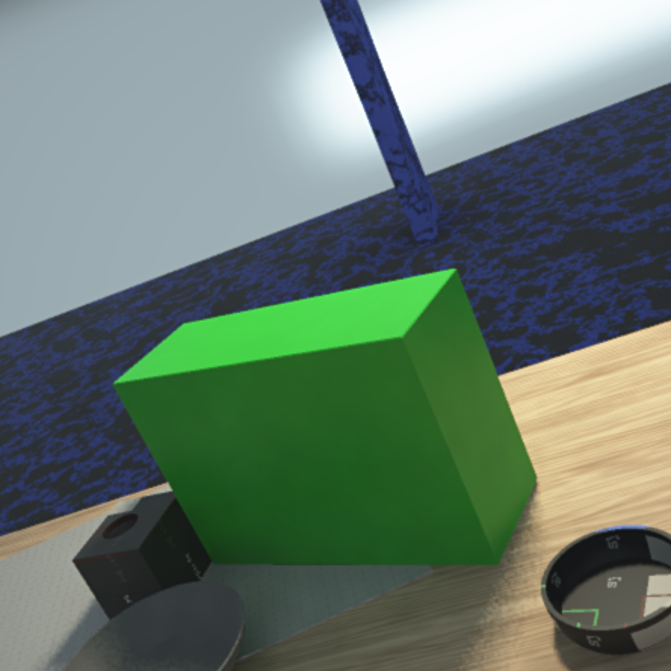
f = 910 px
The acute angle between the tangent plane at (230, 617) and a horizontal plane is 49°.
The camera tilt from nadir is 70°.
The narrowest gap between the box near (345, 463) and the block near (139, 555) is 0.5 centimeters.
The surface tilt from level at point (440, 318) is 90°.
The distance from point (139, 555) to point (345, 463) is 16.5 centimeters.
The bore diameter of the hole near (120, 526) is 2.7 centimeters.
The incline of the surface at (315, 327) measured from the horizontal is 0°.
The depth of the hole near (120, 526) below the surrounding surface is 0.5 centimeters.
